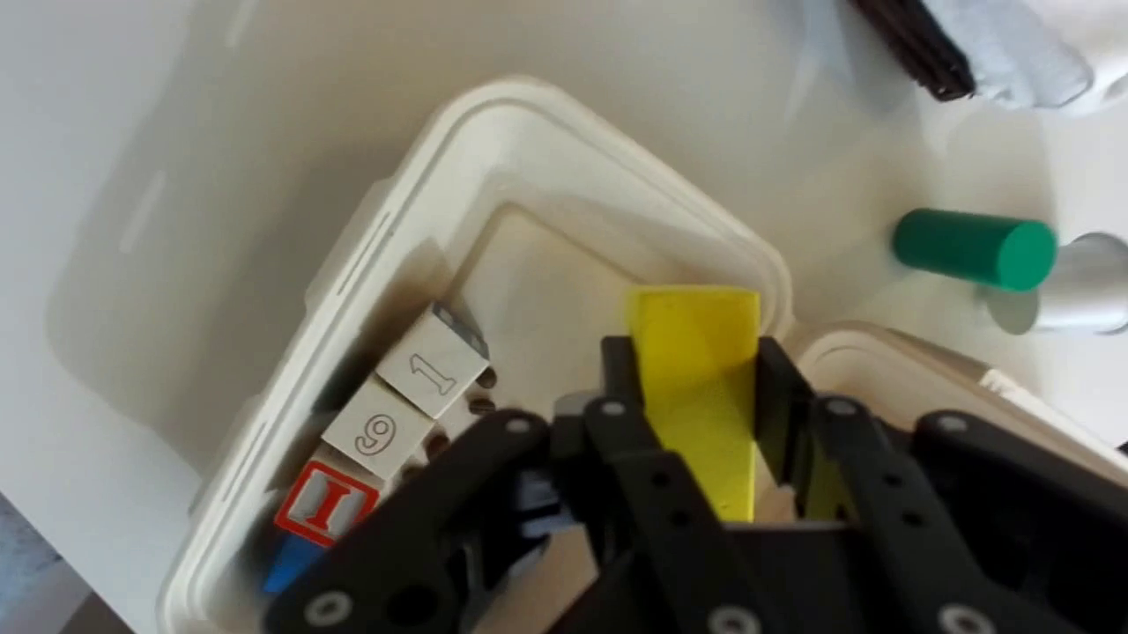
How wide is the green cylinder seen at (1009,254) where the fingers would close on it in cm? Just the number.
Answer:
2.8
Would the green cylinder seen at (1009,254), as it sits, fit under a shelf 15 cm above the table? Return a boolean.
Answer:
True
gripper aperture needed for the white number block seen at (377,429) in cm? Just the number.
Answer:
3.0
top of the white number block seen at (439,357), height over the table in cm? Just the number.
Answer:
3.6
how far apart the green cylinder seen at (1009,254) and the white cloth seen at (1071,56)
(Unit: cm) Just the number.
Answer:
7.3
